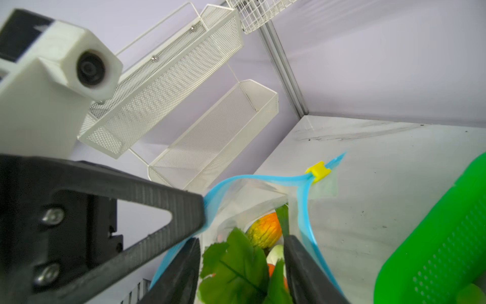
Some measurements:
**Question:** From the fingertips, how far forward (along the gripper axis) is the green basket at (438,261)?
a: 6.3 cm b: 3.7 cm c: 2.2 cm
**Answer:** b

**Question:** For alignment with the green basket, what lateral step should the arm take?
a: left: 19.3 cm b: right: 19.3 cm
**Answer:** b

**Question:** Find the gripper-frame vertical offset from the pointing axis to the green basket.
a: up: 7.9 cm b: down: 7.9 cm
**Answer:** b

